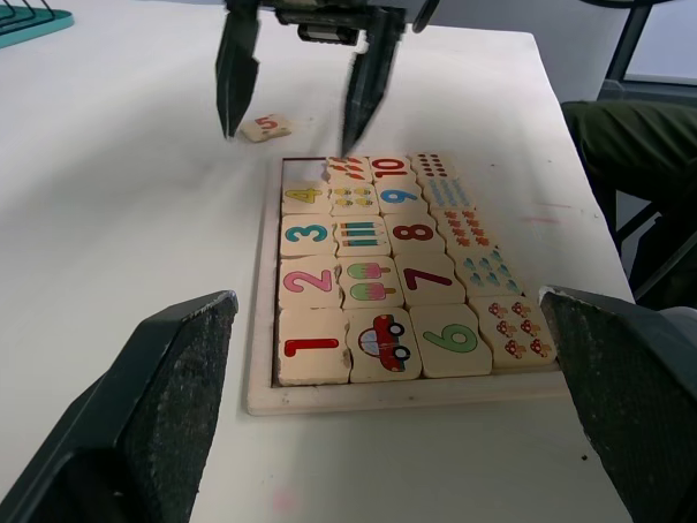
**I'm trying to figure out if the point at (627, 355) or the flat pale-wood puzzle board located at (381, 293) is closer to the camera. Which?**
the point at (627, 355)

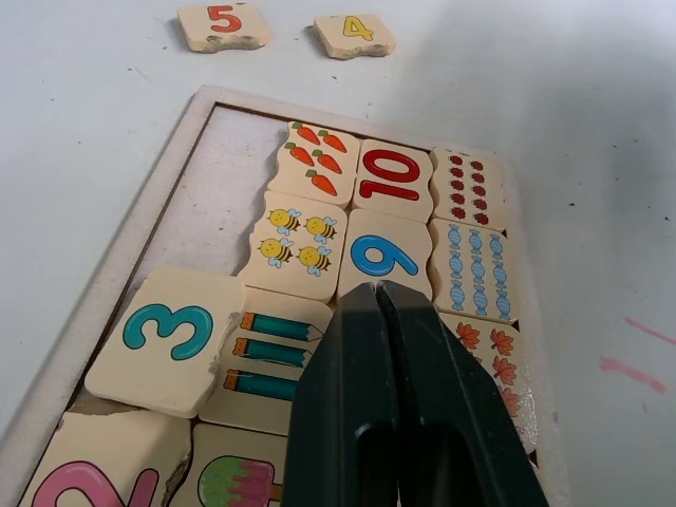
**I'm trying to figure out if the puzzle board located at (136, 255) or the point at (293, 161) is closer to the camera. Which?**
the puzzle board located at (136, 255)

